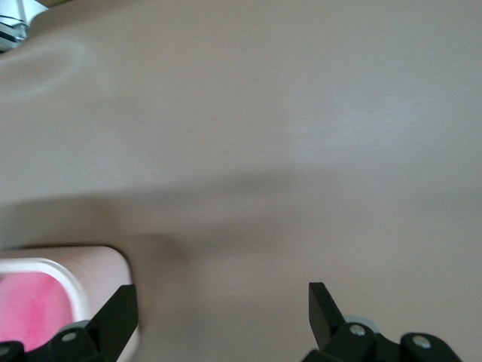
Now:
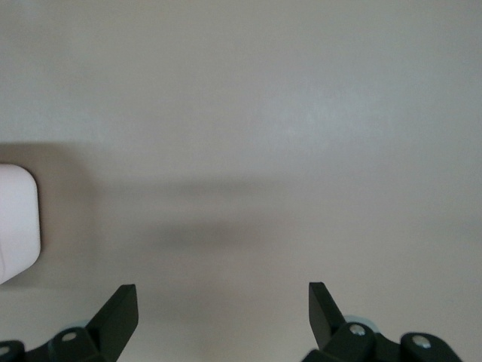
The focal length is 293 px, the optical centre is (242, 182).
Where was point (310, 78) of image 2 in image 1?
[447, 112]
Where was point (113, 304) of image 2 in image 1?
on the gripper
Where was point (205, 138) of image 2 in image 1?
[317, 198]
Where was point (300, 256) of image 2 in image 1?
[455, 332]
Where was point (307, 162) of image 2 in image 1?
[453, 215]
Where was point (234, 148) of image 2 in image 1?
[355, 207]
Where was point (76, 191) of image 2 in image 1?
[170, 270]
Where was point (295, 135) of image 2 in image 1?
[433, 183]
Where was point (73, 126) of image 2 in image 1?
[161, 198]
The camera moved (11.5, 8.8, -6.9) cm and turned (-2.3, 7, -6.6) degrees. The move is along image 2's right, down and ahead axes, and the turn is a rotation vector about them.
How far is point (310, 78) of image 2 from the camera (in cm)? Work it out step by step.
Match in image 1: (447, 112)
Lens distortion: small
Without the rotation = (447, 112) rotated by (2.3, -7, 6.6) degrees = (406, 126)
Disparity in x = 406 - 310 = 96 px
Pixels from centre = 406 - 242 = 164 px
Depth = (focal length × move right - pixels from centre × move ahead) / disparity = (293 × 11.5 - 164 × (-6.9)) / 96 = (3369.5 - (-1131.6)) / 96 = 4501.1 / 96 = 46.9 cm
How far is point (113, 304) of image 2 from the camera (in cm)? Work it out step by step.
Match in image 1: it moves with the camera, so can't triangulate
Depth by eye ≈ 13.0 cm
